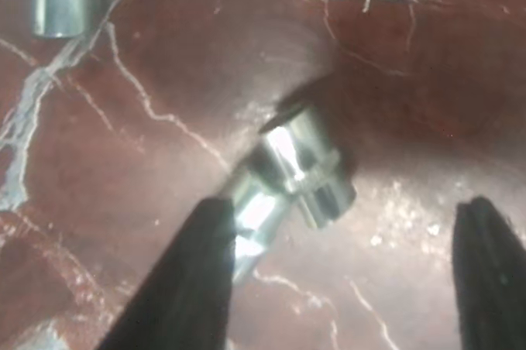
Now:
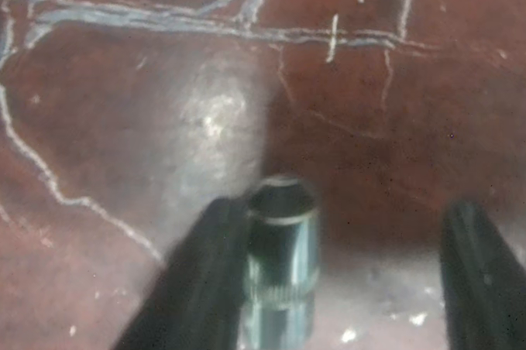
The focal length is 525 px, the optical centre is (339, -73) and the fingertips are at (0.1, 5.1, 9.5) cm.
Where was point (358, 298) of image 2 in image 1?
[385, 205]
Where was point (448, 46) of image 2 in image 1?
[460, 2]
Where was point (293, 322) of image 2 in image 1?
[339, 205]
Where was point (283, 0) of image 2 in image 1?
out of view
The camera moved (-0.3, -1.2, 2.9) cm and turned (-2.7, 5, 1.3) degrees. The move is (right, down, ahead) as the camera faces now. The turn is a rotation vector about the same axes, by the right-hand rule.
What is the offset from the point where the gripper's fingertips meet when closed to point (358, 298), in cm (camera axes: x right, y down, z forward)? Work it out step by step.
Match in image 1: (385, 205)
Lens distortion: small
Corrected for the turn = (385, 205) rotated by (2.7, -5, -1.3) degrees = (344, 172)
Disparity in y = 172 - 298 = -126 px
Pixels from centre = 172 - (-73) = 245 px
Depth = (focal length · move down - pixels from centre · move ahead) / disparity = (525 · (-1.2) - 245 · 2.9) / (-126) = (-630 - 710.5) / (-126) = -1340.5 / (-126) = 10.6 cm
Right of the camera ≈ 0.4 cm
Down from the camera ≈ 7.0 cm
Offset = (right, down, depth) - fingertips = (0.4, 7.0, 10.6) - (0.1, 5.1, 9.5) = (0.3, 1.9, 1.1) cm
If I closed now, would that point be between the fingertips? no
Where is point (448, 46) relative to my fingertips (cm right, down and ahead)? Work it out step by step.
Match in image 1: (460, 2)
Lens distortion: small
Corrected for the turn = (460, 2) rotated by (2.7, -5, -1.3) degrees = (413, -26)
Disparity in y = -26 - 46 = -72 px
Pixels from centre = -26 - (-73) = 47 px
Depth = (focal length · move down - pixels from centre · move ahead) / disparity = (525 · (-1.2) - 47 · 2.9) / (-72) = (-630 - 136.3) / (-72) = -766.3 / (-72) = 10.6 cm
Right of the camera ≈ 2.2 cm
Down from the camera ≈ 2.2 cm
Offset = (right, down, depth) - fingertips = (2.2, 2.2, 10.6) - (0.1, 5.1, 9.5) = (2.1, -2.9, 1.1) cm
If I closed now, would that point be between the fingertips? no
